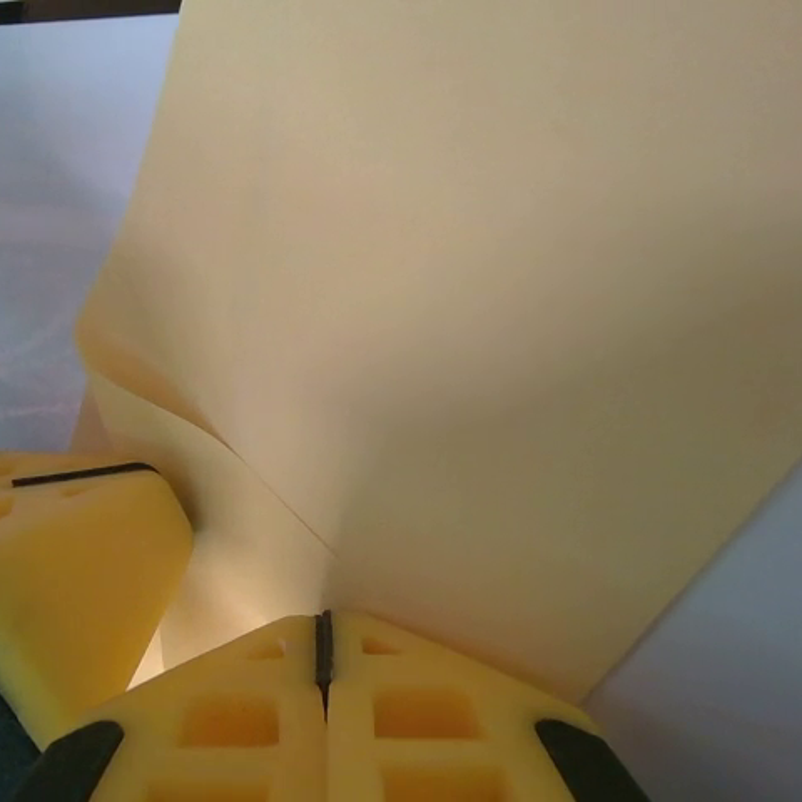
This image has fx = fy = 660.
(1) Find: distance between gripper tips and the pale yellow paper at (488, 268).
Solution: The fingertips are 0.057 metres from the pale yellow paper at (488, 268).
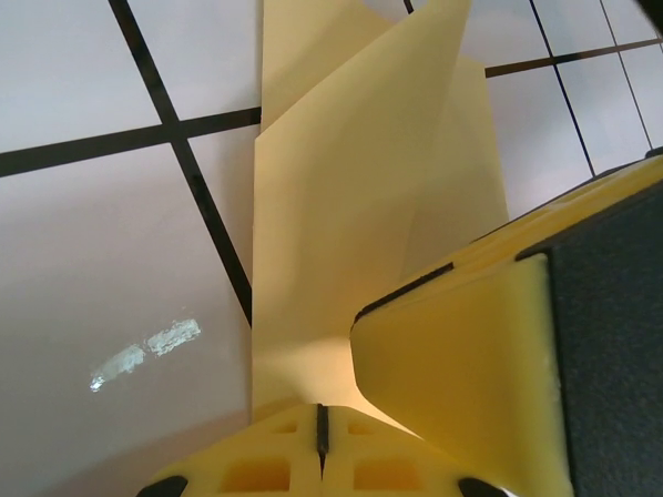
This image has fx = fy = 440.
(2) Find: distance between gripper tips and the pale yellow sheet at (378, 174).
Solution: The fingertips are 0.070 metres from the pale yellow sheet at (378, 174).
